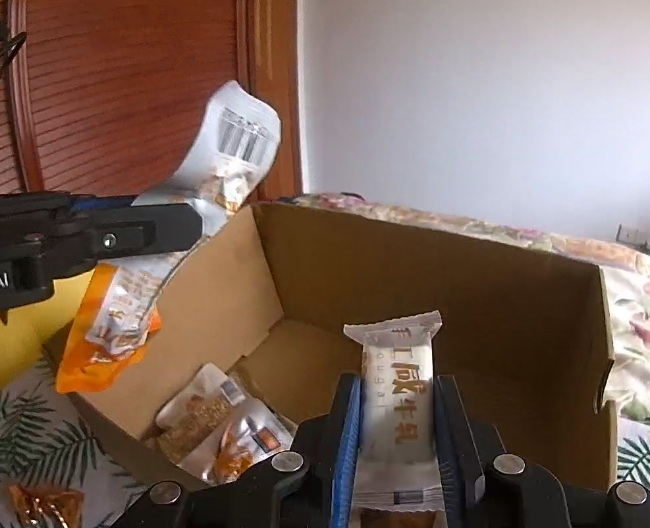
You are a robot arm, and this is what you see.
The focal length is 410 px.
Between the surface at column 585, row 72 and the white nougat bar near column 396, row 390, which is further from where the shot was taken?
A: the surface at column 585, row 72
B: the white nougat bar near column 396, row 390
A
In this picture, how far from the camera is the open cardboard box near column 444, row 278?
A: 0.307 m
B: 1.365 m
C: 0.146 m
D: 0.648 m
A
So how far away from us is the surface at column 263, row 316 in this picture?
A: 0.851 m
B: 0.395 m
B
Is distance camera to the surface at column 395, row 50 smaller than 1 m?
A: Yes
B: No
B
